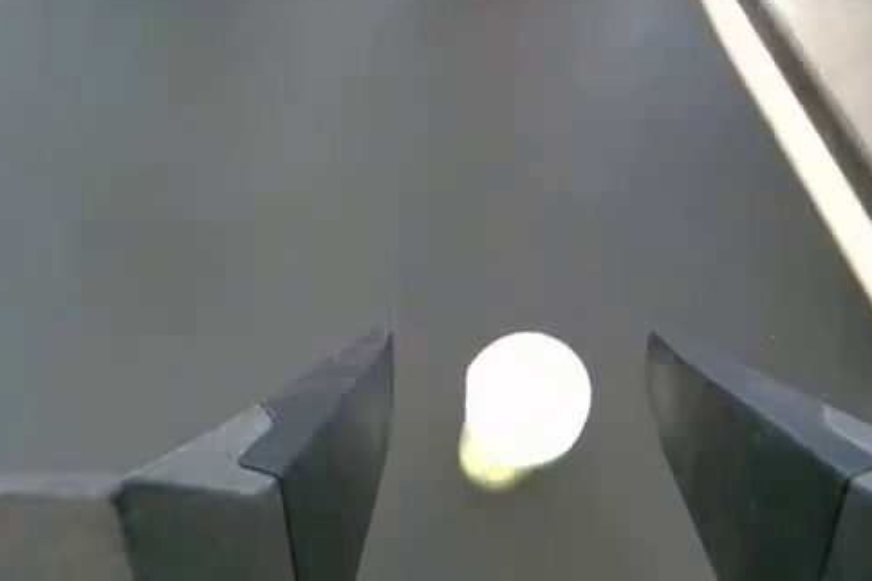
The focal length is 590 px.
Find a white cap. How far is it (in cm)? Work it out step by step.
Pixel: (524, 396)
Endpoints: (464, 406), (588, 418)
Apparent size = √((588 - 464)² + (418 - 406)²) = 125 px
Physical size ≈ 2.7 cm
Depth = focal length × physical size / apparent size = 590 × 2.7 / 125 = 12.7 cm
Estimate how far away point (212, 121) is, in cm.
23.4
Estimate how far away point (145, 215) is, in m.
0.211
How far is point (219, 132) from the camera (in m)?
0.231
